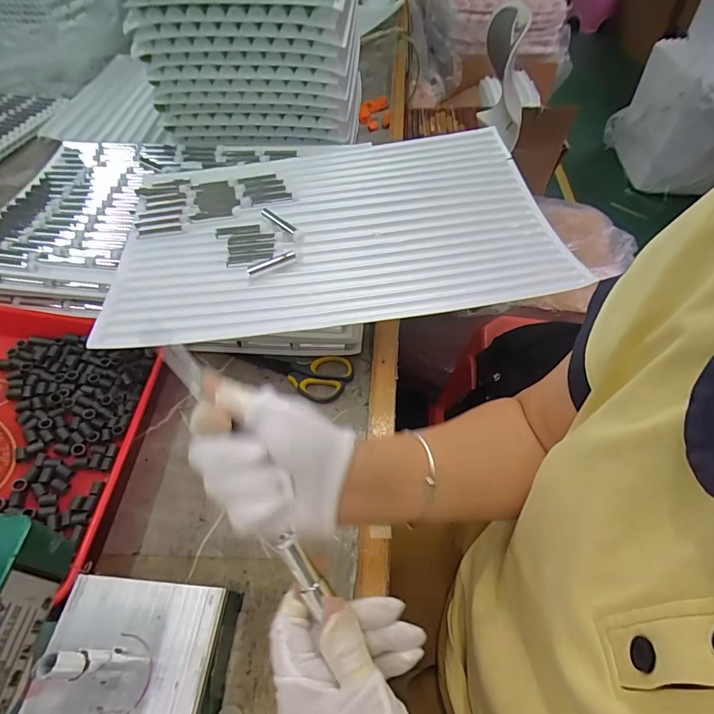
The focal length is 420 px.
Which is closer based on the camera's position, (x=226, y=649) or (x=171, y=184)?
(x=226, y=649)

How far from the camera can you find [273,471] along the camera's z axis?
9.82 inches

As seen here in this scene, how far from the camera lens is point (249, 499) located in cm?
24.4

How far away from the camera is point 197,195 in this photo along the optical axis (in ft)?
1.770

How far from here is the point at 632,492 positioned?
0.193 m

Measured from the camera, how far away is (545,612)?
235 millimetres

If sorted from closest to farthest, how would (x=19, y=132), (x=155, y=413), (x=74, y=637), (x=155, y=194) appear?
1. (x=74, y=637)
2. (x=155, y=413)
3. (x=155, y=194)
4. (x=19, y=132)

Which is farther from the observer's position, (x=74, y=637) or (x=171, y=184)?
(x=171, y=184)

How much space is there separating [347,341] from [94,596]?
33.6cm

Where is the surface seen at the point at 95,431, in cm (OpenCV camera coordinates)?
(-27.5, 7.8, 43.6)

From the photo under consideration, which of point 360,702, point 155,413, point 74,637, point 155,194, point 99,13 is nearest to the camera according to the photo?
point 360,702

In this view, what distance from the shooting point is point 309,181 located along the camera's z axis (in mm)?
556

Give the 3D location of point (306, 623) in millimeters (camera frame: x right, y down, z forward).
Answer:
(-30, 159, 247)

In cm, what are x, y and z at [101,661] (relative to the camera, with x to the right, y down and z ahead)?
(-16.7, 20.0, 27.3)

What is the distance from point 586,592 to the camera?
0.206 meters

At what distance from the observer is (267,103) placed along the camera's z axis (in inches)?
26.32

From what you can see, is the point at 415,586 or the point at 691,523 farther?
the point at 415,586

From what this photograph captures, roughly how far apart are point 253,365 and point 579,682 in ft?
1.369

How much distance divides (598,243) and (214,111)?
2.816 feet

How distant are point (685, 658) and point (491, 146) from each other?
587 millimetres

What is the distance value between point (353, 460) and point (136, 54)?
720mm

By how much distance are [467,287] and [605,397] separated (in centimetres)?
22.0

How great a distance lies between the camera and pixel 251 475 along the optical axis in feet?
0.806
